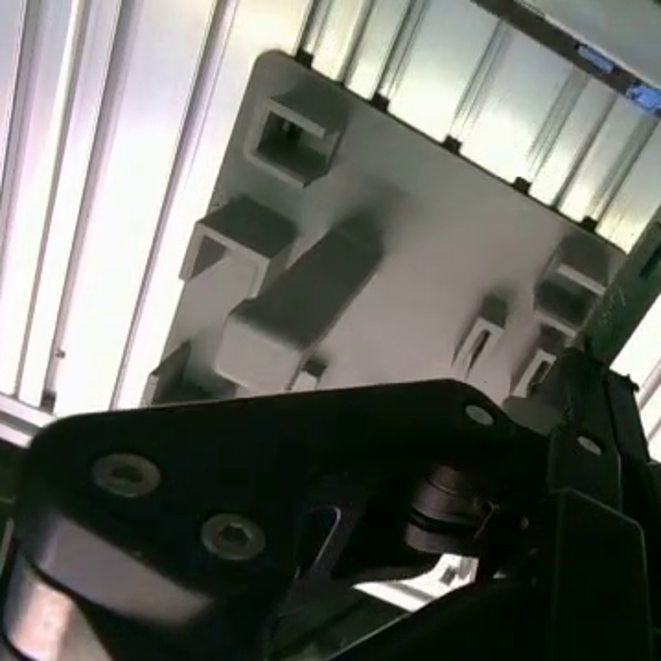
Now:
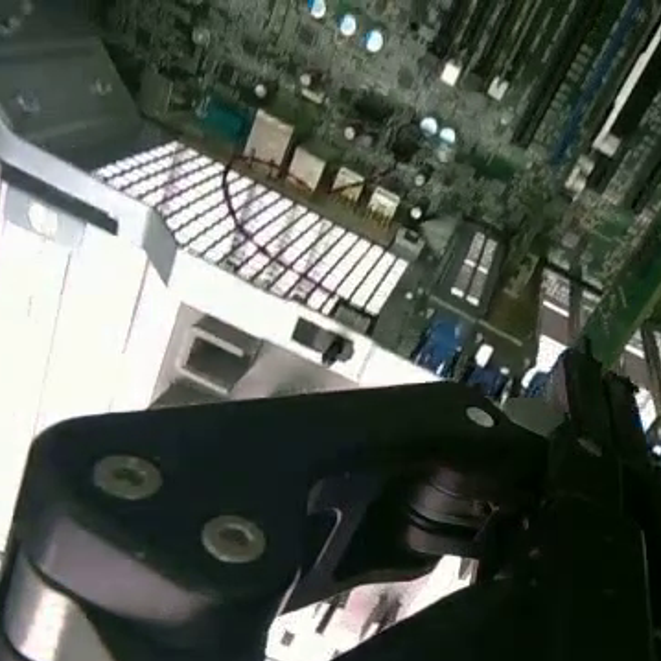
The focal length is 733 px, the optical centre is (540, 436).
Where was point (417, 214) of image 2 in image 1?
out of view
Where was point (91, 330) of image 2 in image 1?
[137, 135]
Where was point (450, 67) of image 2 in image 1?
out of view
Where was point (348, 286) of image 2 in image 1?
out of view
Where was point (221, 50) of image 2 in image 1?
out of view
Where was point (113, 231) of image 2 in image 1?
out of view
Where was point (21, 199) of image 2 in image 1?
out of view
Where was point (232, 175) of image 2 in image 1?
out of view
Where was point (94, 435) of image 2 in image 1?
on the gripper
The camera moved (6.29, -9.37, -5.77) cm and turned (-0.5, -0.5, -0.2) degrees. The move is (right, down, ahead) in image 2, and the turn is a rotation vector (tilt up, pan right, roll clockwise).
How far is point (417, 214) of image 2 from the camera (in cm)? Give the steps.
In image 1: out of view, so can't triangulate
Depth ~ 34.9 cm
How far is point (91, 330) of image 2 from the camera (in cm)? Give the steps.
In image 1: (137, 135)
Lens distortion: small
Without the rotation = (137, 135) rotated by (0.5, 0.5, 0.2) degrees = (145, 128)
Disparity in y = 128 - 330 = -202 px
Pixels from centre = 128 - 436 = -308 px
Depth = (focal length * move down - pixels from centre * move ahead) / disparity = (733 * (-9.37) - (-308) * (-5.77)) / (-202) = (-6868.21 - 1777.16) / (-202) = -8645.37 / (-202) = 42.8 cm
